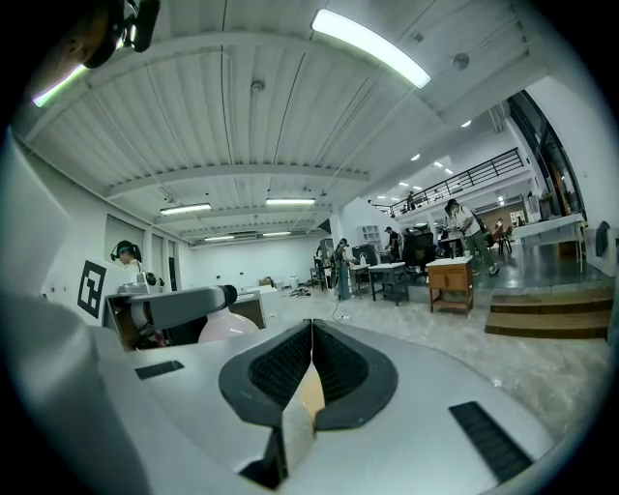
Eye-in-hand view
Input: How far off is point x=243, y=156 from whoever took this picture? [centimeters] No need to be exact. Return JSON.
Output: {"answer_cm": 192}
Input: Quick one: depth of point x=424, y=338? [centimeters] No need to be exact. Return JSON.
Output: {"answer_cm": 123}
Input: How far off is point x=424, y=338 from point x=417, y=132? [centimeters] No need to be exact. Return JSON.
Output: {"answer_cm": 297}
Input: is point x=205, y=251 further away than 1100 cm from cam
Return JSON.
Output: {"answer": false}
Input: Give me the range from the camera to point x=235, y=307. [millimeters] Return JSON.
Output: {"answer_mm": 1465}
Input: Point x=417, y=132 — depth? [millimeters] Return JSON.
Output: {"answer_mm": 1669}
